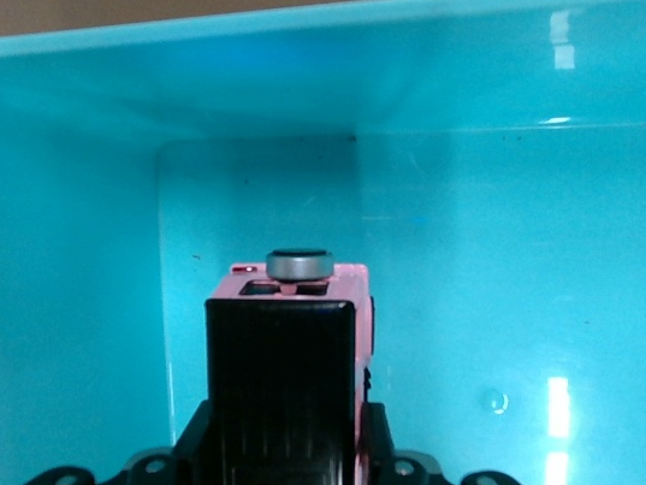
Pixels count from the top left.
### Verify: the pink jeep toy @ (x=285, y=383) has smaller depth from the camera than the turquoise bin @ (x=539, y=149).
Yes

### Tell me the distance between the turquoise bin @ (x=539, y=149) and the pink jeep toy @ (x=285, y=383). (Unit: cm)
They're about 12.2cm apart.

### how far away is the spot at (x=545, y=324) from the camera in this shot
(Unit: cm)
Close to 17.5cm.

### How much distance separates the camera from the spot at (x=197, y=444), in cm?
The depth is 12.6cm.

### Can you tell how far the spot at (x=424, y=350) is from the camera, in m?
Depth: 0.186m.

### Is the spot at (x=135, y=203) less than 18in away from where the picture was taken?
Yes

